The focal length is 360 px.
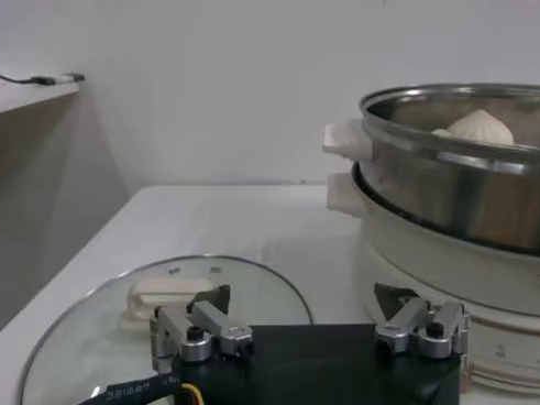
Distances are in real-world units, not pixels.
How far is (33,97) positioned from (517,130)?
690mm

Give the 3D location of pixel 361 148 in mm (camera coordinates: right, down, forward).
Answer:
(84, -49, 327)

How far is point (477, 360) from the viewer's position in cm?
28.9

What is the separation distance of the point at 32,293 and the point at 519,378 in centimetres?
103.1

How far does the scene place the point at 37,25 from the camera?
2.132 feet

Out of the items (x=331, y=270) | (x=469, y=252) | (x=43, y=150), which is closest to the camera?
(x=469, y=252)

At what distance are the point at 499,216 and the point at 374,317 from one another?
18.6cm

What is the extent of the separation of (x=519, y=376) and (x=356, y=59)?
522mm

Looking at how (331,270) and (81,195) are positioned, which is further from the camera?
(81,195)

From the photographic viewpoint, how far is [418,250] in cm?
29.6

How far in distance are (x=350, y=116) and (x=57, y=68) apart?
1.797 feet

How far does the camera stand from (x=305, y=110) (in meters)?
0.673

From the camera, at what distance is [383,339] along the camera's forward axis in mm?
152

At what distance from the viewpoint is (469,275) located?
0.270 metres

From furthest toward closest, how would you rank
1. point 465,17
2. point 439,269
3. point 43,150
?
1. point 43,150
2. point 465,17
3. point 439,269

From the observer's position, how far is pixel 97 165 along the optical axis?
0.757 m

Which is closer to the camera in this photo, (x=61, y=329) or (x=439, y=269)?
(x=439, y=269)

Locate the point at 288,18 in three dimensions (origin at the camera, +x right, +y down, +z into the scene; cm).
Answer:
(3.2, -30.8, 60.6)

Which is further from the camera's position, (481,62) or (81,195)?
(81,195)

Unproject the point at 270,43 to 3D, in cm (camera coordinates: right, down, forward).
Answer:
(0.1, -27.4, 62.7)

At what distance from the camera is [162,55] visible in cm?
65.4

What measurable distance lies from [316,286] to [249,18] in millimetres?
456

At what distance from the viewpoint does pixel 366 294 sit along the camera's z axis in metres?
0.386
